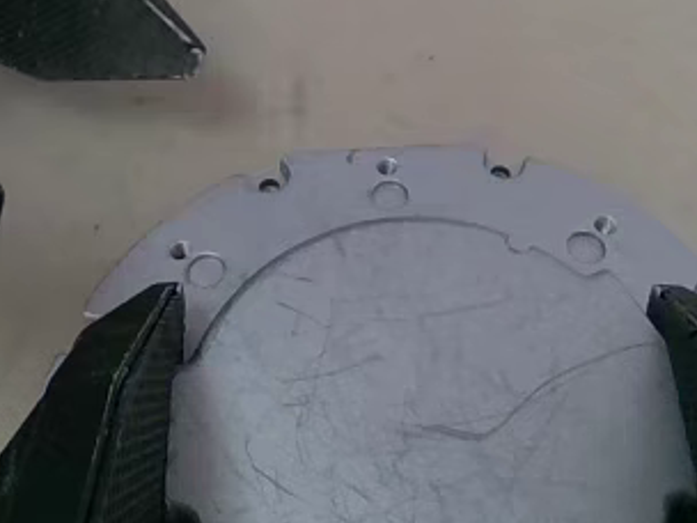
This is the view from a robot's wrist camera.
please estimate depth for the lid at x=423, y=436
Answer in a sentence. The picture puts the lid at x=423, y=436 at a depth of 9.7 centimetres.
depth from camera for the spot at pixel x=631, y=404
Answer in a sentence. The distance from the camera to the spot at pixel x=631, y=404 comes out to 9.8 centimetres.
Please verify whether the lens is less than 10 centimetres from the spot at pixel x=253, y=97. nope
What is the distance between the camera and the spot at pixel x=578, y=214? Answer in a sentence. The camera depth at the spot at pixel x=578, y=214 is 11.5 centimetres.
